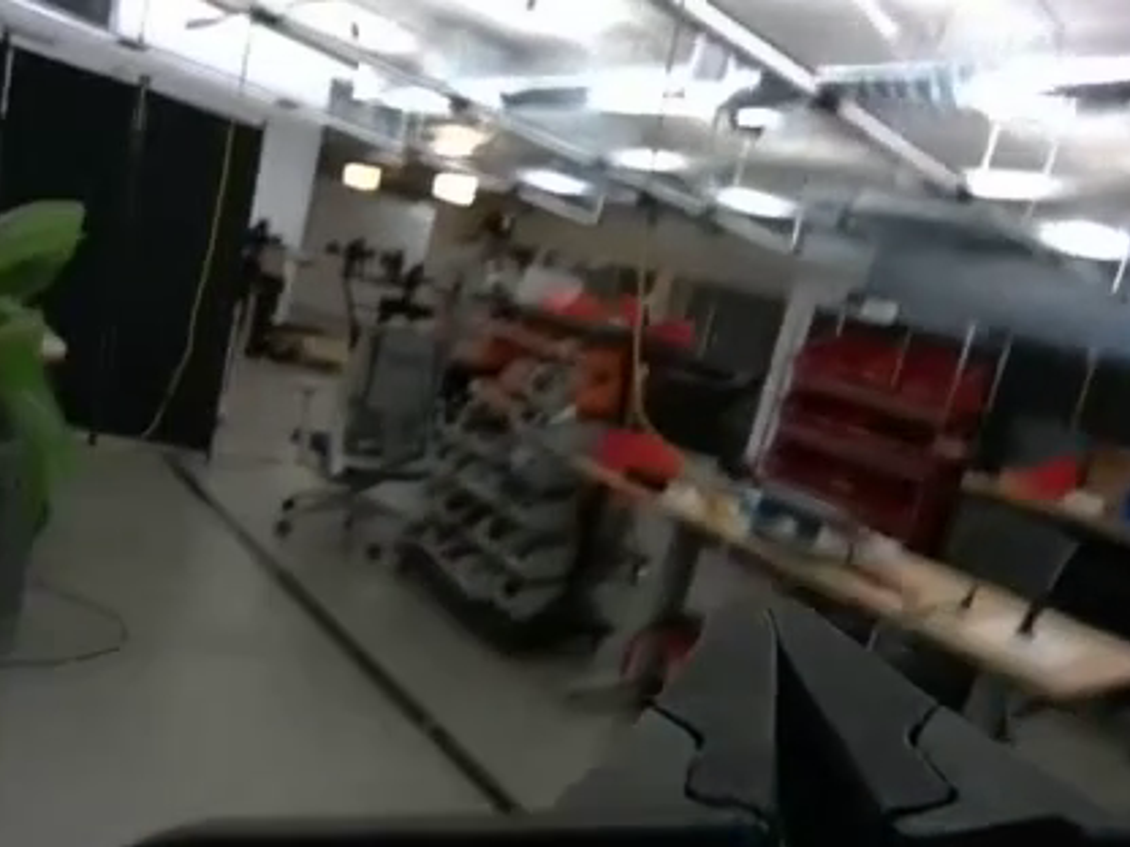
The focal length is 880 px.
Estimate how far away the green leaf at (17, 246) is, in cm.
23.9
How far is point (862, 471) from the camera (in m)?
5.256
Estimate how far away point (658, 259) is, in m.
5.618
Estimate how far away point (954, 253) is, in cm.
535.2
